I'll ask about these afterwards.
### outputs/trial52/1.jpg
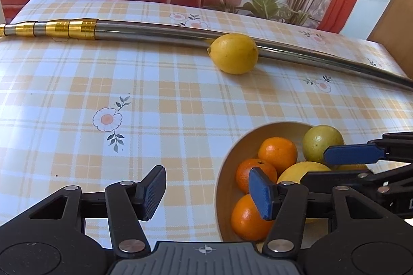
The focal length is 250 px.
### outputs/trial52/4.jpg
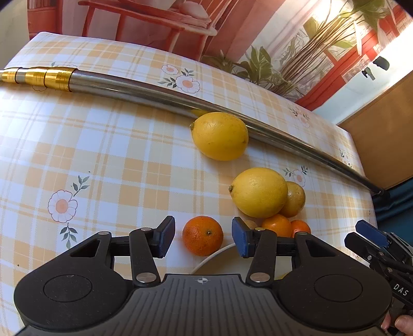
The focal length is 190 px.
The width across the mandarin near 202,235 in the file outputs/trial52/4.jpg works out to 3.8 cm.
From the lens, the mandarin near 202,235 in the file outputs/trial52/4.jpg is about 16.1 cm away.
